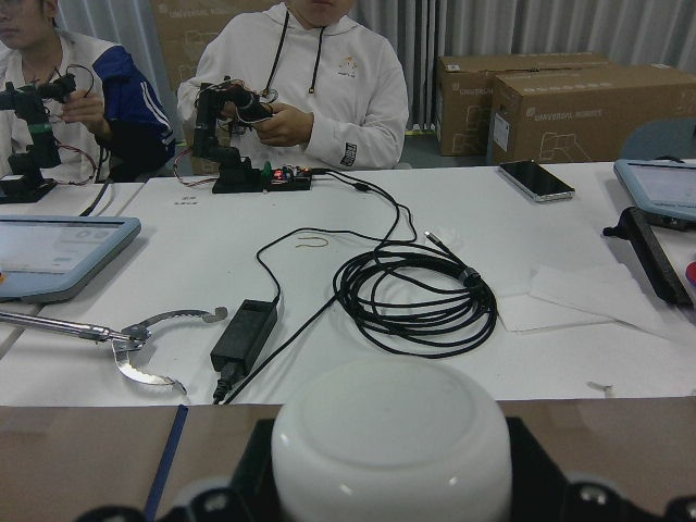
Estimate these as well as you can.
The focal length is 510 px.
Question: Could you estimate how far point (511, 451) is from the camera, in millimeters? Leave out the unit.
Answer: 133

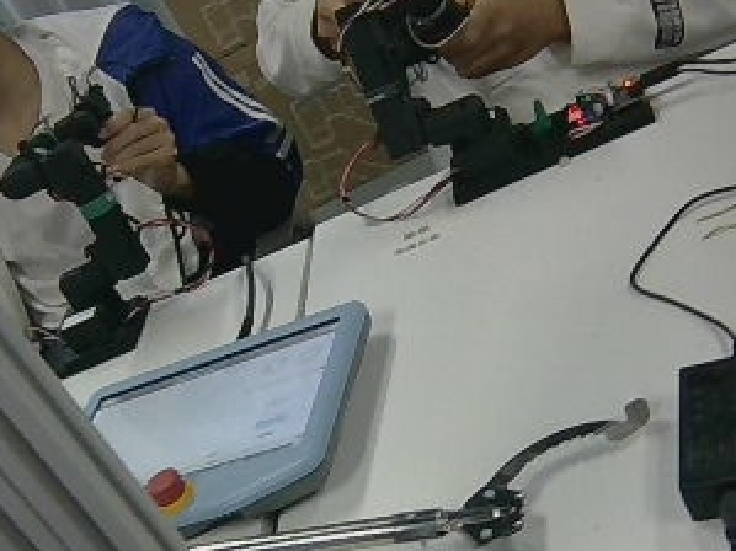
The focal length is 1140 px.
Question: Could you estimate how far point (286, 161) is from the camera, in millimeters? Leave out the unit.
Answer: 1562

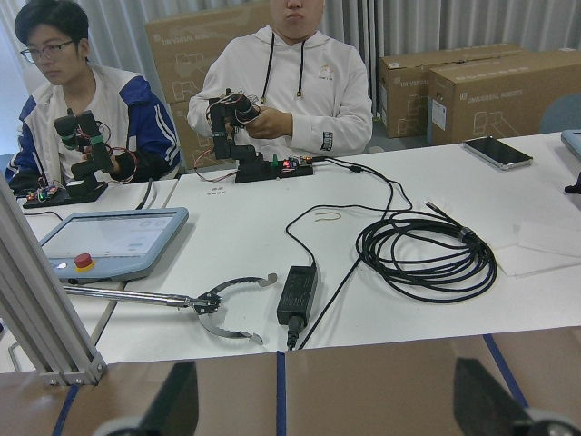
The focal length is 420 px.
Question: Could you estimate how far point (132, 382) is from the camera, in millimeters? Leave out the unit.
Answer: 487

